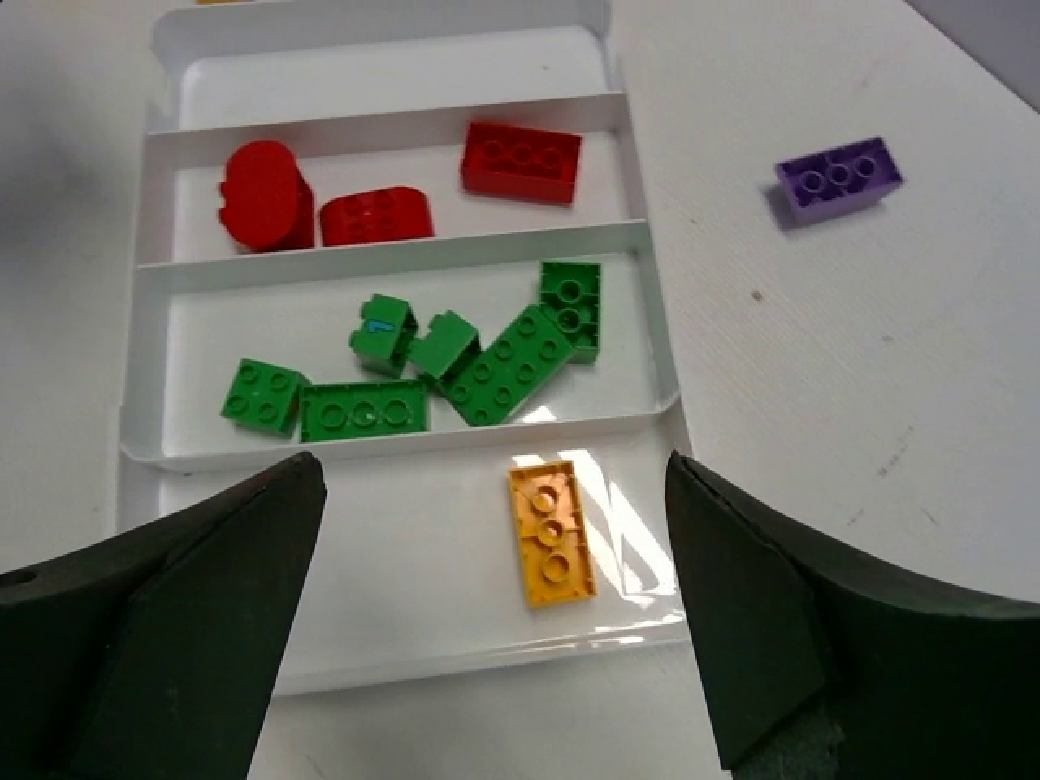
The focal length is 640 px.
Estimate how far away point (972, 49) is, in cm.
39.9
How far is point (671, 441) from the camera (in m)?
0.325
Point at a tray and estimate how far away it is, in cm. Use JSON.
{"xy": [413, 593], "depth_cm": 31.0}
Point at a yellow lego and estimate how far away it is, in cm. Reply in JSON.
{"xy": [546, 496], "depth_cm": 30.9}
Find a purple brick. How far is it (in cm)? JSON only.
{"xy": [842, 179], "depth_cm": 35.3}
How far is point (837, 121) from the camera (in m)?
0.382
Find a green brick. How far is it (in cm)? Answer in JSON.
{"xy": [532, 350], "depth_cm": 30.9}
